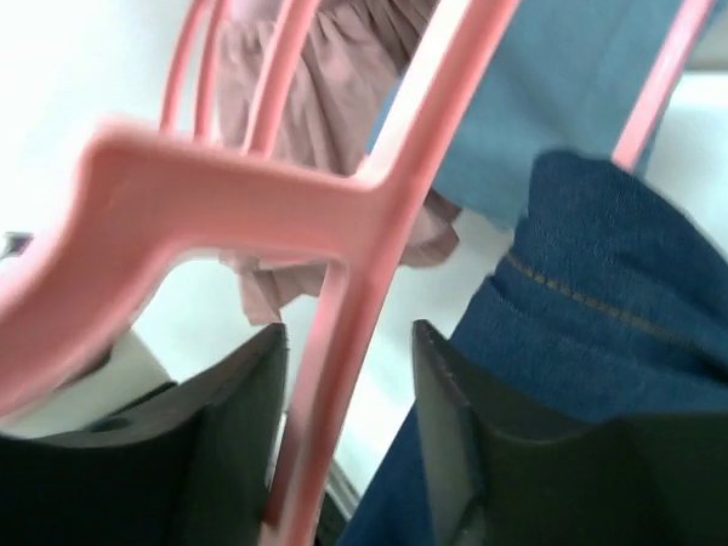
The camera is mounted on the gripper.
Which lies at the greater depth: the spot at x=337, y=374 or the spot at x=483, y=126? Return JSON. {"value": "spot at x=483, y=126"}
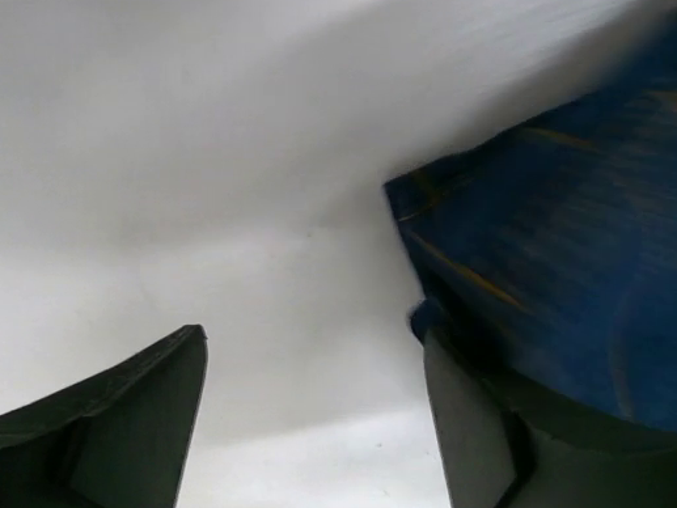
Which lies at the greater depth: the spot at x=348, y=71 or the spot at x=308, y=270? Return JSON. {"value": "spot at x=308, y=270"}
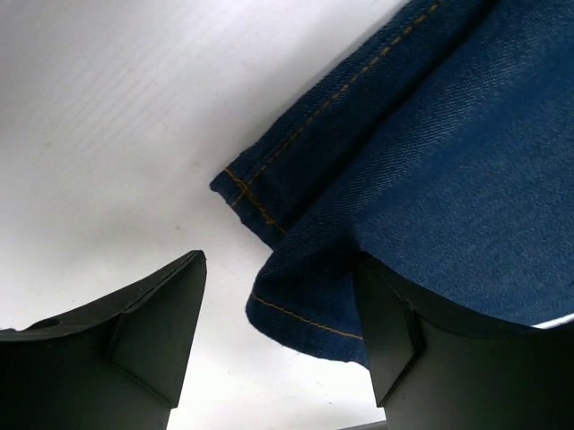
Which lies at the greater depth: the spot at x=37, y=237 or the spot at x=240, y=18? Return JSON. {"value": "spot at x=37, y=237"}
